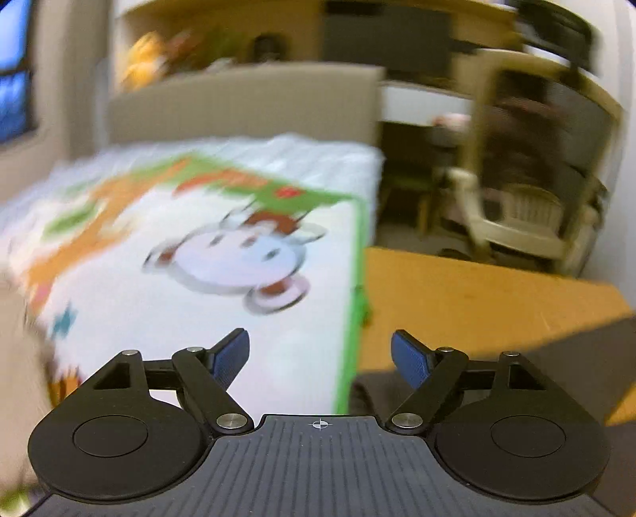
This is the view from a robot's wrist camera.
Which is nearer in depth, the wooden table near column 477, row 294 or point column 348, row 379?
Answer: point column 348, row 379
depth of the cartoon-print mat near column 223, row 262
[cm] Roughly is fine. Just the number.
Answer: 37
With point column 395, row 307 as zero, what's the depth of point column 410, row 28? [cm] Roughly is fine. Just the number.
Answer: 85
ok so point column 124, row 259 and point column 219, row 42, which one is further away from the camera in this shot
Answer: point column 219, row 42
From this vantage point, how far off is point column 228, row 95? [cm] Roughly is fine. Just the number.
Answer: 119
